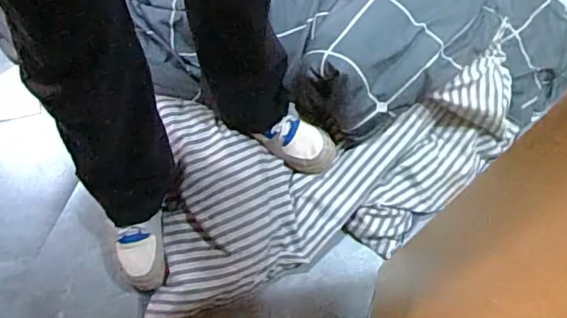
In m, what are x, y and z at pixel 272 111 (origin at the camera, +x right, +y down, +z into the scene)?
(-0.020, -0.086, 0.938)

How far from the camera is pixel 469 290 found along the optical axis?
0.44 meters

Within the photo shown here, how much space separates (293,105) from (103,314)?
49.0 centimetres

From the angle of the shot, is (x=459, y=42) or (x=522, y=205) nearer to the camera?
(x=522, y=205)

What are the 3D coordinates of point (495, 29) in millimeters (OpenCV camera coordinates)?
(382, -233, 940)

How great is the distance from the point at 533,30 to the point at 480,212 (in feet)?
2.54

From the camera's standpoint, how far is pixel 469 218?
1.581ft

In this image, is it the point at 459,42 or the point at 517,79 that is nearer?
the point at 459,42

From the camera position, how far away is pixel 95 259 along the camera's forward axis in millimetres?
914

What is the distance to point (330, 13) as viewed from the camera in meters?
0.92

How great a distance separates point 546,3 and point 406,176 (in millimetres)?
484

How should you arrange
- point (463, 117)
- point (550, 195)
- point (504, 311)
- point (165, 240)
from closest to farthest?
point (550, 195)
point (504, 311)
point (165, 240)
point (463, 117)

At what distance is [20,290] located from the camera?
35.53 inches

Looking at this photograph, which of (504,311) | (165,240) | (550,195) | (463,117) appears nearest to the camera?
(550,195)

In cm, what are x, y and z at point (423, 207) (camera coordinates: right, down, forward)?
(25.7, 8.9, 94.8)

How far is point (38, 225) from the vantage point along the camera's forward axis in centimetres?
94.1

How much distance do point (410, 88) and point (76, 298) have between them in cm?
68.0

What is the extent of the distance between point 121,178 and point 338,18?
1.515ft

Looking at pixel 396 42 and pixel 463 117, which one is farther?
pixel 463 117

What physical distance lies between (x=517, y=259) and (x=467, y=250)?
11.8cm

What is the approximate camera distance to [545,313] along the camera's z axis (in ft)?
1.00

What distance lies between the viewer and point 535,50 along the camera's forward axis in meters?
1.07

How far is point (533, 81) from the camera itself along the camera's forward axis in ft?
3.39
